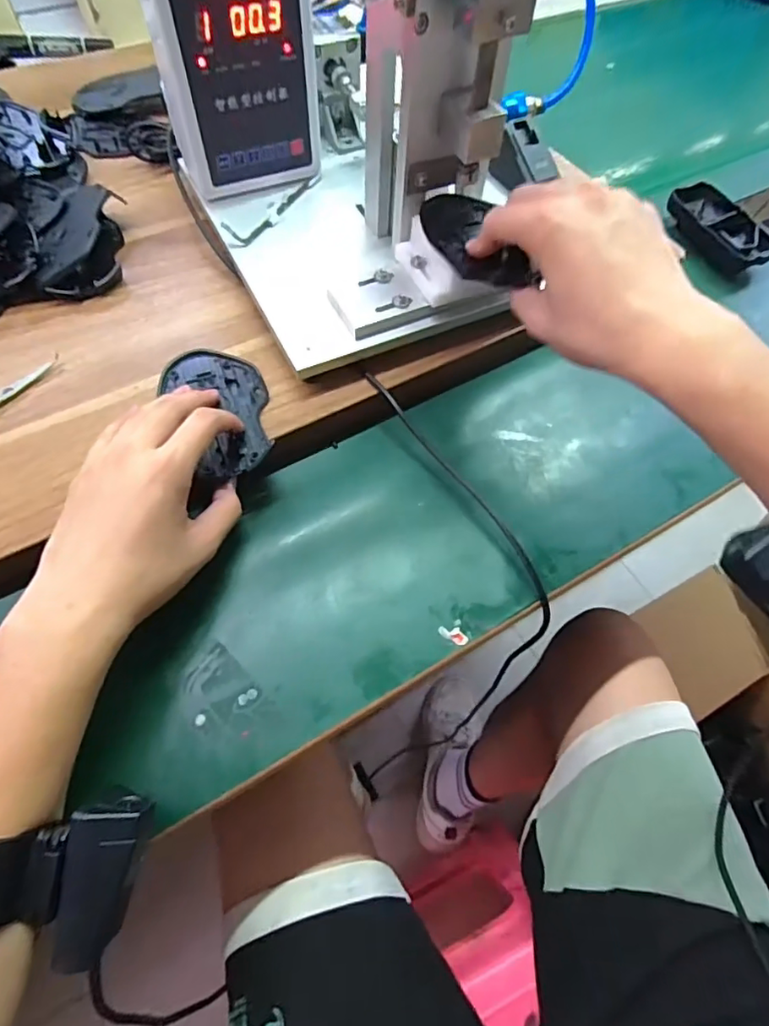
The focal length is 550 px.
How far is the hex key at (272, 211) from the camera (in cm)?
45.6
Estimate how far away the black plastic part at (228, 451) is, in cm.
38.8
